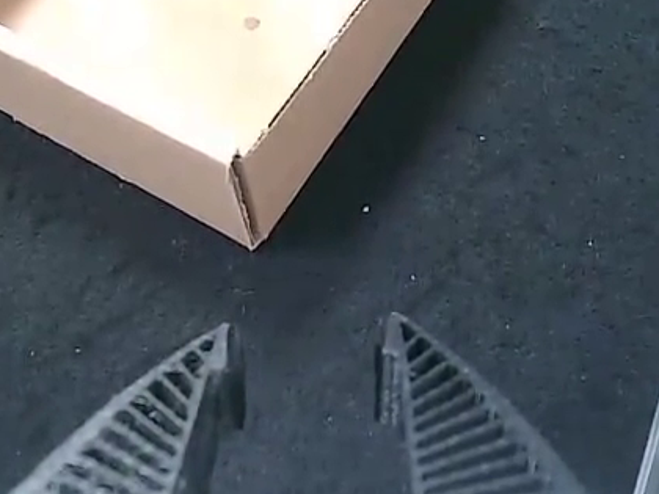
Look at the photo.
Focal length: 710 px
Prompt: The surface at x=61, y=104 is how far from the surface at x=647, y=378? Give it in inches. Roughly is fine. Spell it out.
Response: seven inches

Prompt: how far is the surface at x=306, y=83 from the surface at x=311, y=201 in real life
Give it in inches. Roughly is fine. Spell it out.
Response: two inches

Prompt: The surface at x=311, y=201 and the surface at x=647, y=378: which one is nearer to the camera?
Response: the surface at x=647, y=378

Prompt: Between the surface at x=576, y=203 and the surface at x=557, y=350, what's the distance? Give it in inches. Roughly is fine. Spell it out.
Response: two inches

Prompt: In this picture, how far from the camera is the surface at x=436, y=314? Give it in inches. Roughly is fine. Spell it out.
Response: eight inches

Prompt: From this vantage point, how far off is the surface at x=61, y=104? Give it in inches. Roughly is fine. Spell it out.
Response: eight inches

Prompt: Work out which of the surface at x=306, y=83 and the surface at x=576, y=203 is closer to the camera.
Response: the surface at x=306, y=83

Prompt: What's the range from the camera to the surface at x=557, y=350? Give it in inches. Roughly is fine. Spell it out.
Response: eight inches

